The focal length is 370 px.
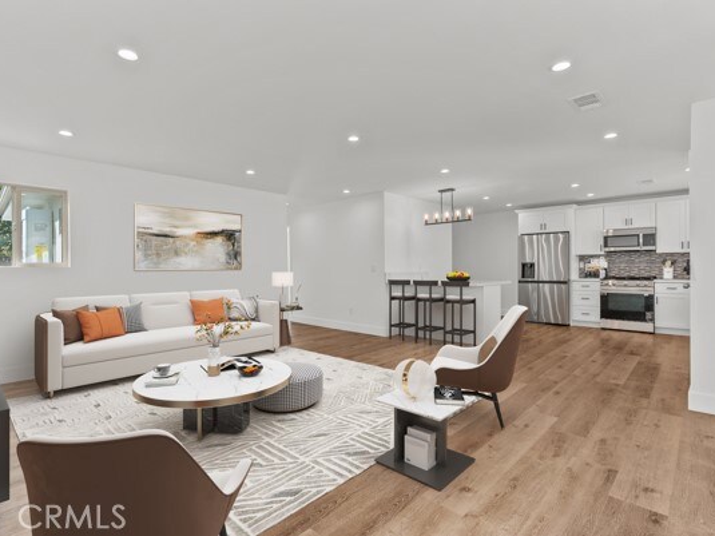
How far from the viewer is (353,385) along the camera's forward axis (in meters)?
3.89

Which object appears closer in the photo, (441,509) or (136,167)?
(441,509)

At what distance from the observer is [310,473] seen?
224 cm

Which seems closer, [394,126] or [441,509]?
[441,509]

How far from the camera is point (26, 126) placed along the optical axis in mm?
3384

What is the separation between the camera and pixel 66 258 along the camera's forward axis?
4379 millimetres

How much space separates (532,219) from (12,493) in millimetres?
8838

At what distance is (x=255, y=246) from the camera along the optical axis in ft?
20.9

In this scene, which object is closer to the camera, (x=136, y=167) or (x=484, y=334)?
(x=136, y=167)

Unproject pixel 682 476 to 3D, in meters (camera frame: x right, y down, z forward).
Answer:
(1.94, 1.25, 2.31)

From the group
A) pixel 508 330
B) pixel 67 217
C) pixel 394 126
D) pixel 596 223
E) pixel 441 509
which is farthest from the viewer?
pixel 596 223

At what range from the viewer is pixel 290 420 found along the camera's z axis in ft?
9.89

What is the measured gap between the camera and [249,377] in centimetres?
286

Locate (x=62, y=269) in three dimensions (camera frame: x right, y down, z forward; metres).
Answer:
(-3.59, 0.02, 4.33)

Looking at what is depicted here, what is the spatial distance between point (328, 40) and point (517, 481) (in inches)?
113

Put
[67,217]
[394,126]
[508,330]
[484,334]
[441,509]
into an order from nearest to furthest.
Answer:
[441,509], [508,330], [394,126], [67,217], [484,334]

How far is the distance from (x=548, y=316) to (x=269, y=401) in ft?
22.2

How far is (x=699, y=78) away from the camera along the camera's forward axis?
2.83 metres

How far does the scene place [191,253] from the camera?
18.1 feet

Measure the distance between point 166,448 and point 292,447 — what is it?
174 cm

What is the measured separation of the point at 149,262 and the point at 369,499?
14.8 ft

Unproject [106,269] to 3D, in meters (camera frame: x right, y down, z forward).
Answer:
(-3.30, 0.02, 4.70)

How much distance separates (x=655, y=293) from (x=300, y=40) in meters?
7.65
